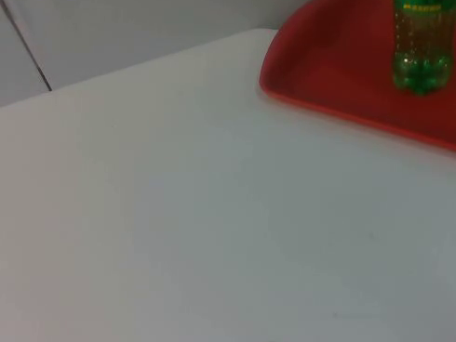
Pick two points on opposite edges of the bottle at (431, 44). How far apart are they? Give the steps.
Physical span ≈ 5.8 cm
Endpoints: (395, 44), (452, 44)
Span in pixels = 452 − 395 = 57 px
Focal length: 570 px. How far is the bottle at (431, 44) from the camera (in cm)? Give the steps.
Distance = focal length × physical span / span in pixels = 570 × 5.8 / 57 = 58.0 cm
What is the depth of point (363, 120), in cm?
59.1
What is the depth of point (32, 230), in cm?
55.6
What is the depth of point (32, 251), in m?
0.537
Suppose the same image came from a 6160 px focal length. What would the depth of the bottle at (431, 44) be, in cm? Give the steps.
Distance = focal length × physical span / span in pixels = 6160 × 5.8 / 57 = 626.8 cm
